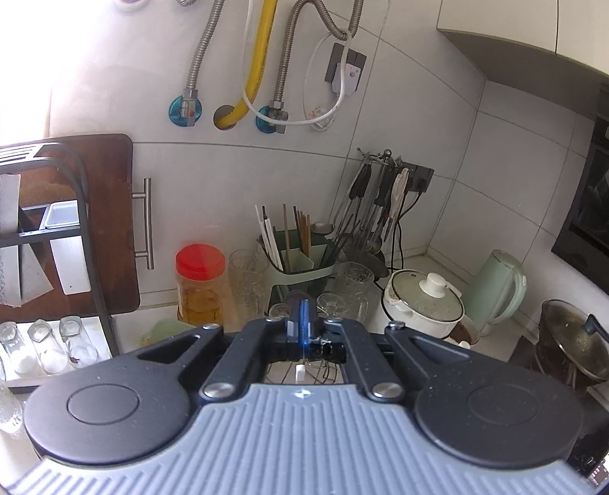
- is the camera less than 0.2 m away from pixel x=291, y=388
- yes
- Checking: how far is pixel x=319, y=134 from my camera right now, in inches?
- Roughly 22.7 in.
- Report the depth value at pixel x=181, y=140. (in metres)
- Its depth is about 0.425 m.
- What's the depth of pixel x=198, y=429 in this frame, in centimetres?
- About 4.6 cm.
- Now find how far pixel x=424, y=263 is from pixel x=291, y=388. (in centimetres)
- Estimated: 113.1 cm.
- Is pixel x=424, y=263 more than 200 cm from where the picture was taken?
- no
